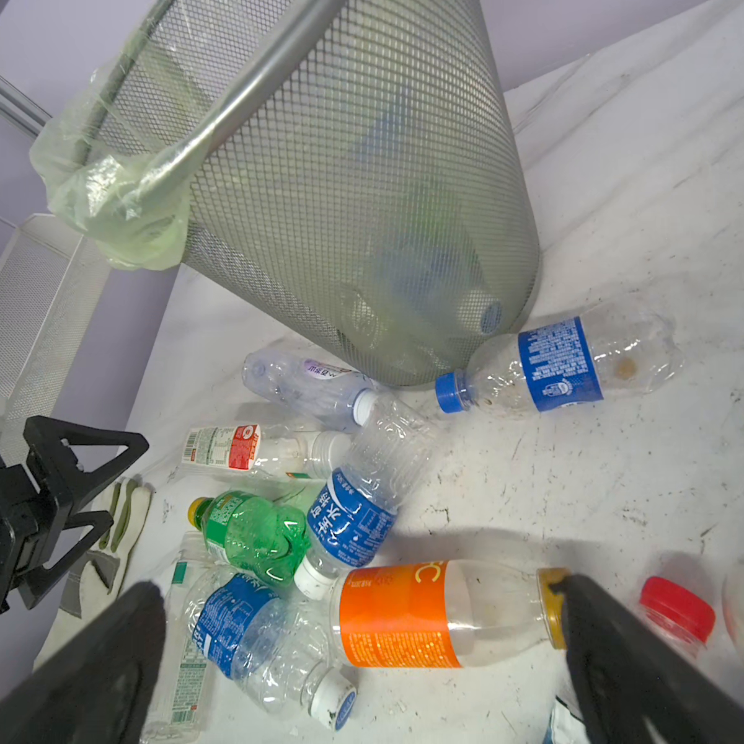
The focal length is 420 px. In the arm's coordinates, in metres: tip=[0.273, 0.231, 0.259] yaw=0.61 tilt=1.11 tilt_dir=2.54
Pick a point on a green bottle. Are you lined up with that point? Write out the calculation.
Green bottle: pixel (253, 533)
Where the gripper would land if lowered straight down: (576, 611)
Gap right in the picture ≈ -0.237 m
Gap up in the picture ≈ 0.059 m
Picture right, in the arm's axes = (cos(yaw), sin(yaw)) = (cos(0.61), sin(0.61)) = (0.820, 0.573)
Picture up, in the arm's axes = (-sin(yaw), cos(yaw)) = (-0.573, 0.820)
Move = gap right × picture right + gap up × picture up = -0.237 × (0.820, 0.573) + 0.059 × (-0.573, 0.820) = (-0.228, -0.087) m
Goal = tip + move = (0.273, 0.231) + (-0.228, -0.087) = (0.045, 0.144) m
Distance to move = √((-0.228)² + (-0.087)²) = 0.244 m
Lined up (within 0.02 m)? 0.244 ≥ 0.02, so no
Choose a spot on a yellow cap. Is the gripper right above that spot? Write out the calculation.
Yellow cap: pixel (547, 575)
Where the gripper would land if lowered straight down: (576, 611)
Gap right in the picture ≈ -0.005 m
Gap up in the picture ≈ 0.017 m
Picture right, in the arm's axes = (cos(yaw), sin(yaw)) = (cos(0.61), sin(0.61)) = (0.820, 0.573)
Picture up, in the arm's axes = (-sin(yaw), cos(yaw)) = (-0.573, 0.820)
Move = gap right × picture right + gap up × picture up = -0.005 × (0.820, 0.573) + 0.017 × (-0.573, 0.820) = (-0.014, 0.011) m
Goal = tip + move = (0.273, 0.231) + (-0.014, 0.011) = (0.259, 0.242) m
Distance to move = √((-0.014)² + 0.011²) = 0.018 m
Lined up (within 0.02 m)? 0.018 < 0.02, so yes
